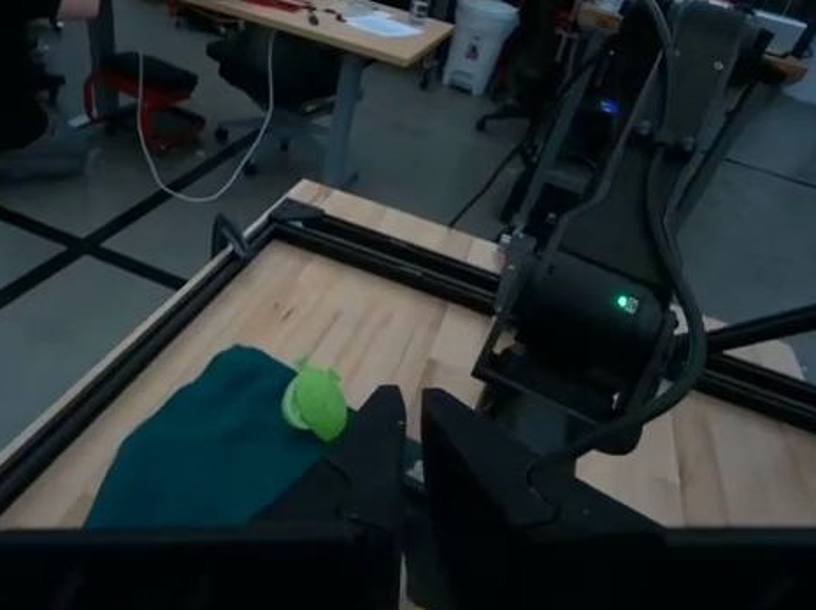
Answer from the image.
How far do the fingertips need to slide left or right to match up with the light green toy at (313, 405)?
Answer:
5.5 cm left.
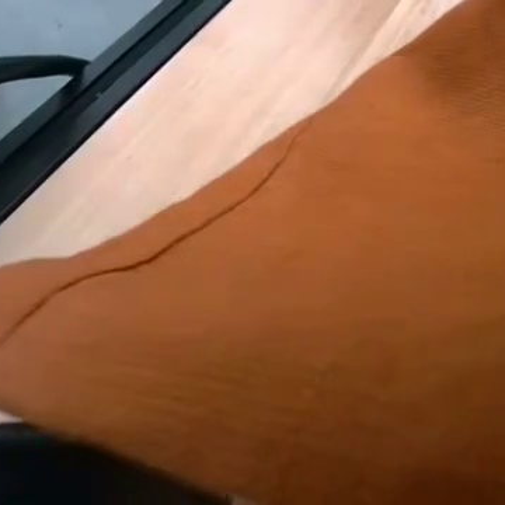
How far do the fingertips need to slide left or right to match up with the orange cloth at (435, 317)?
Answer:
1.3 cm right.
